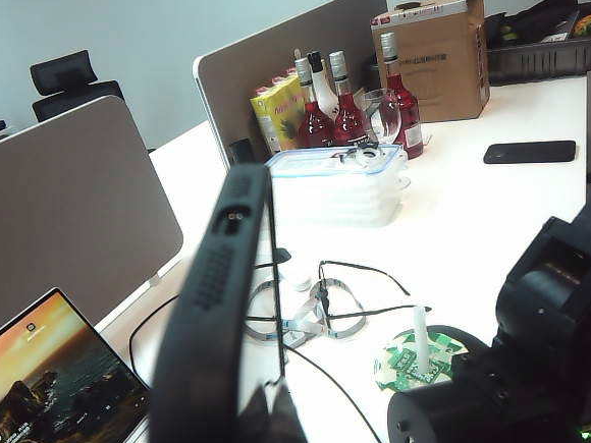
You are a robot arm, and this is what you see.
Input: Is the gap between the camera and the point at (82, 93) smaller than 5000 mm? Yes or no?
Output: yes
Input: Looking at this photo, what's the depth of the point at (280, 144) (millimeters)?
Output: 1090
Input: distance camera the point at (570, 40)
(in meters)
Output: 1.227
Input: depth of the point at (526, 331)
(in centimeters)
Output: 23.9
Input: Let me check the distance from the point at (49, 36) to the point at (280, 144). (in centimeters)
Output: 299.0
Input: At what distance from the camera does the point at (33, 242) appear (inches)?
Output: 26.7
